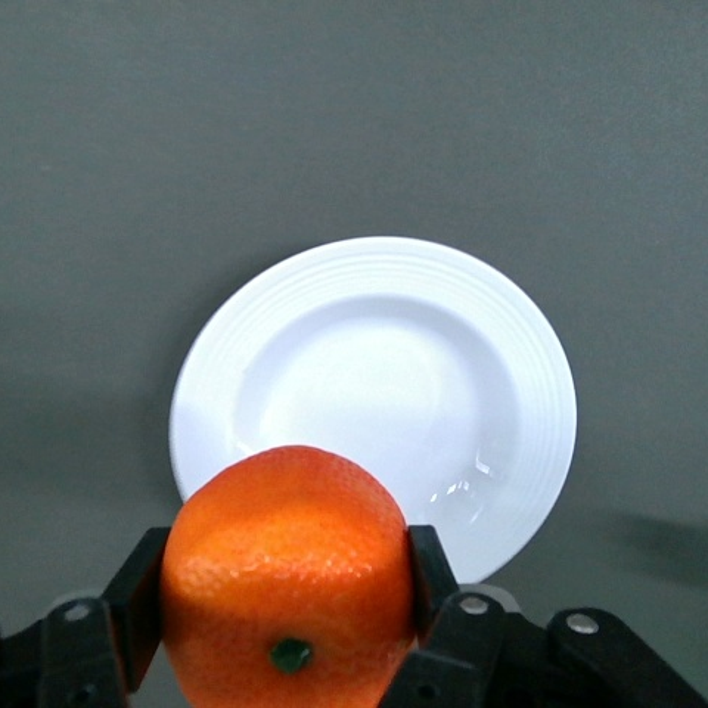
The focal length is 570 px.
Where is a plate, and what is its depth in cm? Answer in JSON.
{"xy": [388, 353], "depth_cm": 32.0}
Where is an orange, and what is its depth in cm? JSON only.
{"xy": [286, 583], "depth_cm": 12.8}
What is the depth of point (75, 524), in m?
0.350
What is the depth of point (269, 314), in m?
0.288
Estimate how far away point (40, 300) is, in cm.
31.3
